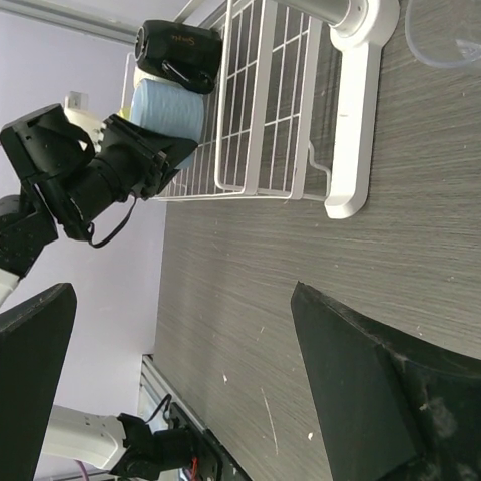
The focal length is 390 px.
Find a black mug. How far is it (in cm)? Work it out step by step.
Position in the image: (180, 54)
Edge pixels: (172, 80), (184, 25)
Size in pixels = √((184 − 172)² + (80 − 25)²) = 56 px
Real size ≈ 8.3 cm
Depth = focal length × real size / size in pixels = 390 × 8.3 / 56 = 57.8 cm
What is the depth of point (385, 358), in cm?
8.0
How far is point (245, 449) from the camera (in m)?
0.54
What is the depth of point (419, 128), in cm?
32.6
